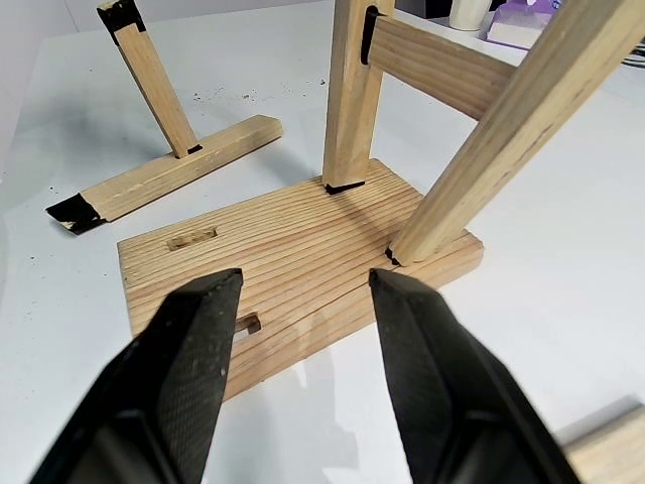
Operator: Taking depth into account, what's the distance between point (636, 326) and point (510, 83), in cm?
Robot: 19.3 centimetres
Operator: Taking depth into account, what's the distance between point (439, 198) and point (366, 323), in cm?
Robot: 8.8 centimetres
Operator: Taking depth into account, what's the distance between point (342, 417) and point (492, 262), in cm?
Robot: 16.0 centimetres
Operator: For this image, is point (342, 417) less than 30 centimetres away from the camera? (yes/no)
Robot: yes
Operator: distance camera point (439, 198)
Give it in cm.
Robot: 15.2 centimetres
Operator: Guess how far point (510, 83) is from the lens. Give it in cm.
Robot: 11.4 centimetres
